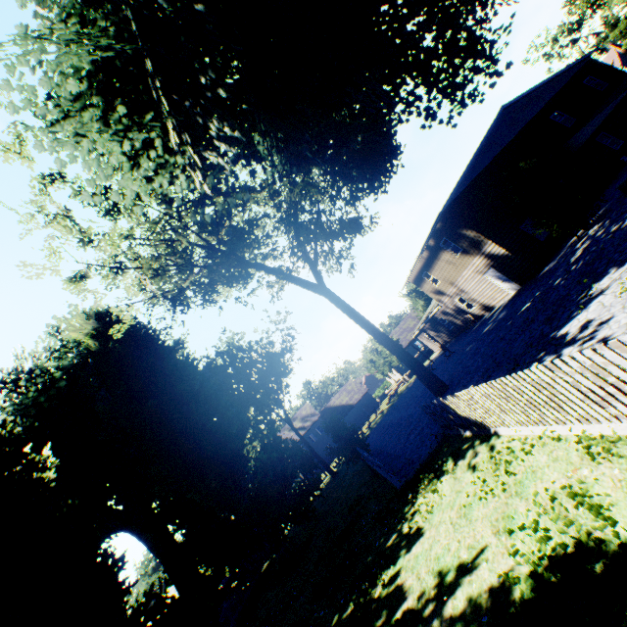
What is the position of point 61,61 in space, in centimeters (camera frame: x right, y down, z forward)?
(-420, -420, 521)

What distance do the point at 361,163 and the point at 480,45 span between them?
207 inches

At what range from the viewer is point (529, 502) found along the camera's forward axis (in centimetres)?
502

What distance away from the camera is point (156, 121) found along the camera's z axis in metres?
8.35

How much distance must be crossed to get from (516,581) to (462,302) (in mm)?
27887

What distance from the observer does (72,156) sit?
9969 millimetres

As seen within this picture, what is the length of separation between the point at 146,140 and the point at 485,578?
1488 centimetres

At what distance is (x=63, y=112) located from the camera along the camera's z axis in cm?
826

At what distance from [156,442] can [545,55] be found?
83.4 m

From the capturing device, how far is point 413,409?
21203mm

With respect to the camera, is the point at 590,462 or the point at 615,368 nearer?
the point at 615,368

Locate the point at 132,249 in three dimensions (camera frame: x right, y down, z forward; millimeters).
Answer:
(-12820, -4551, 22234)

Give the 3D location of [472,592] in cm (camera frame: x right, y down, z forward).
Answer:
(235, 412, 464)

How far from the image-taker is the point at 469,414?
28.0ft

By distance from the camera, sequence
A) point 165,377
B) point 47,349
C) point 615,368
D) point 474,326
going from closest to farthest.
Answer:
point 615,368, point 165,377, point 474,326, point 47,349

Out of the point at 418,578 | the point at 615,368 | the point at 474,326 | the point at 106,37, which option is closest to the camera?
the point at 615,368

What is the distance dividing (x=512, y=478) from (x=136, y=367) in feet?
80.6

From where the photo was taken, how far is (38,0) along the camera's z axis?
7.99m

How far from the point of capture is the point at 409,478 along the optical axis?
11.1 metres

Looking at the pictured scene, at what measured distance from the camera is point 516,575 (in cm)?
412

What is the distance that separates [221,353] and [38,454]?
2008cm

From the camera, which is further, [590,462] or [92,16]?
[92,16]
